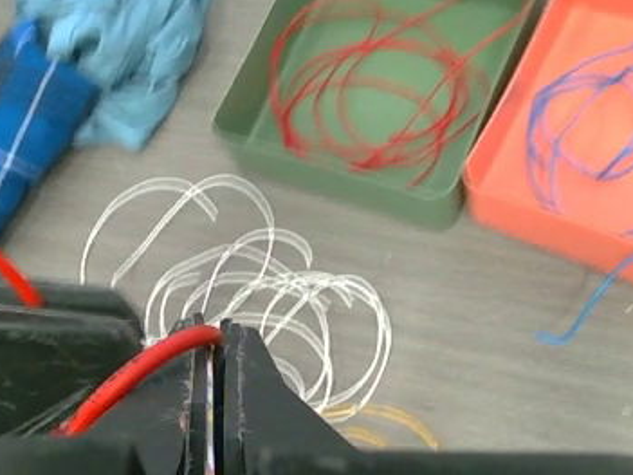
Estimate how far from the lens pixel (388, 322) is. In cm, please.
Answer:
48.9 cm
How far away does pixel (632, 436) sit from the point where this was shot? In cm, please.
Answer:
43.3 cm
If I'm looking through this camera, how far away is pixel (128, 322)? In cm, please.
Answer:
16.1 cm
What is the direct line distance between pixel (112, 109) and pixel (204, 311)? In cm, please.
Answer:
19.4 cm
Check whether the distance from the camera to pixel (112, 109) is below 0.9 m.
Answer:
yep
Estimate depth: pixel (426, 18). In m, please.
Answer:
0.579 m
